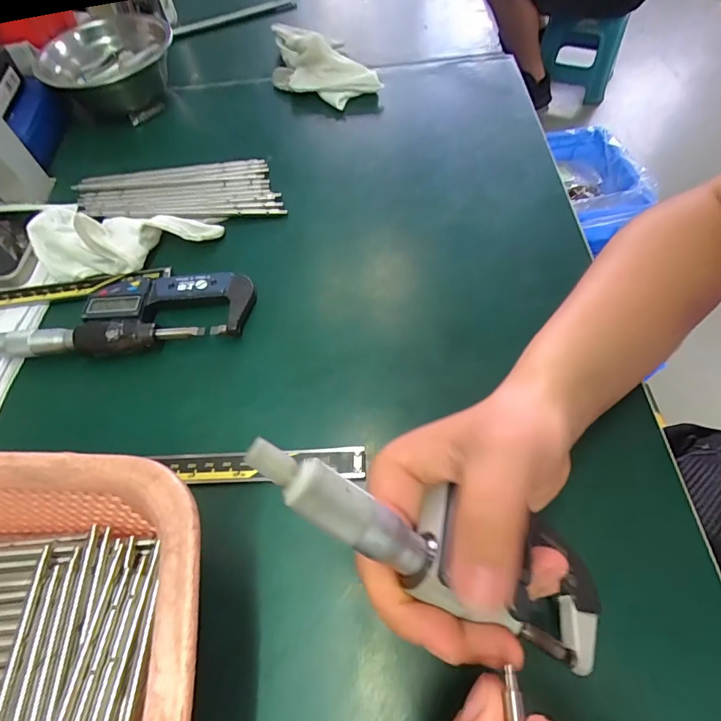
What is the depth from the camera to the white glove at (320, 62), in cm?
42.7
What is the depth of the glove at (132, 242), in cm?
31.8
